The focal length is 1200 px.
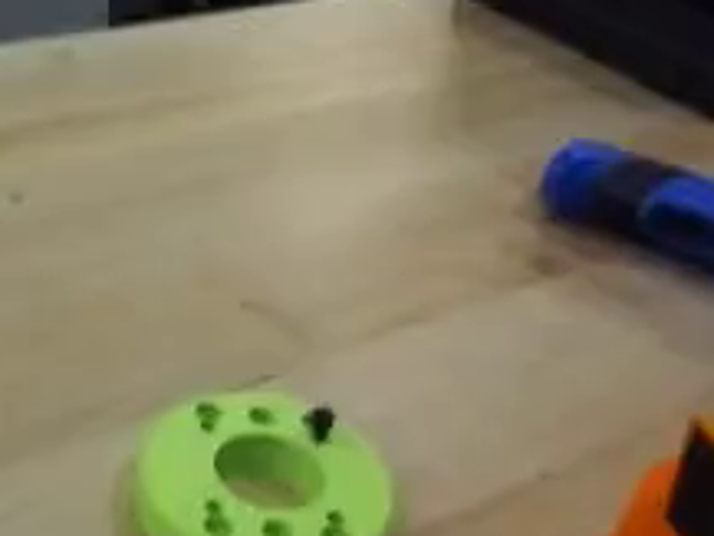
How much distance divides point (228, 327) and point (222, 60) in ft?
0.91

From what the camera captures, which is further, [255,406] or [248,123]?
[248,123]

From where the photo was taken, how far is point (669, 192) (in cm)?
62.6

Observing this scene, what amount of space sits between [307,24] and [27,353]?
414mm

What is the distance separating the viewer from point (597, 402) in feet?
1.72

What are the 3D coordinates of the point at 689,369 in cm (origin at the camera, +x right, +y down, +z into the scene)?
(14.2, 4.6, 55.9)

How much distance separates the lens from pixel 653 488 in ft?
1.31

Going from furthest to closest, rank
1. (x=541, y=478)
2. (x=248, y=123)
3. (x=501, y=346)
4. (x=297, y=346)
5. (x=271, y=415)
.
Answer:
1. (x=248, y=123)
2. (x=501, y=346)
3. (x=297, y=346)
4. (x=541, y=478)
5. (x=271, y=415)

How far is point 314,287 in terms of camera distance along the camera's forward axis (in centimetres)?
54.7

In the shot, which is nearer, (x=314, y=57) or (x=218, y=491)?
(x=218, y=491)

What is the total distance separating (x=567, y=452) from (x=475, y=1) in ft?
1.63

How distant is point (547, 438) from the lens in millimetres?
492

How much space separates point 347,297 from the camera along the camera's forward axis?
21.47 inches

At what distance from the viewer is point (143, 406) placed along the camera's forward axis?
0.45 meters

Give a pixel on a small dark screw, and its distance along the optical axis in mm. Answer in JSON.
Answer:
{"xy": [317, 422], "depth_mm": 422}

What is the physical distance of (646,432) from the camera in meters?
0.51

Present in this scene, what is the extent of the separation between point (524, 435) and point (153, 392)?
14.8 cm

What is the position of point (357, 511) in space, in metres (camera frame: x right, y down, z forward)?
(0.000, 0.081, 0.399)
